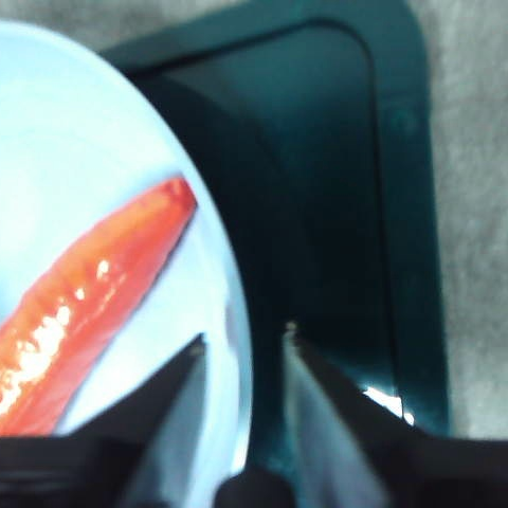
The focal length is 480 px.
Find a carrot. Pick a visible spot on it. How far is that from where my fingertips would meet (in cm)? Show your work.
Where the fingertips would meet: at (250, 367), depth ≈ 12.3 cm
Carrot: at (80, 319), depth ≈ 14.4 cm
Forward = object depth − fingertip depth = 14.4 − 12.3 = 2.1 cm
Right of the fingertips ≈ -5.1 cm
Down from the fingertips ≈ -1.0 cm
Distance = √(forward² + right² + down²) = √(2.1² + (-5.1)² + (-1.0)²) = 5.6 cm
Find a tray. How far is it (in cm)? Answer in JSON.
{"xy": [344, 212], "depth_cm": 13.0}
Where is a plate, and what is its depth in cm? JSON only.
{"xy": [6, 159], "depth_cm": 17.9}
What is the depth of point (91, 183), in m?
0.162
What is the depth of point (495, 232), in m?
0.118
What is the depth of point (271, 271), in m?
0.143
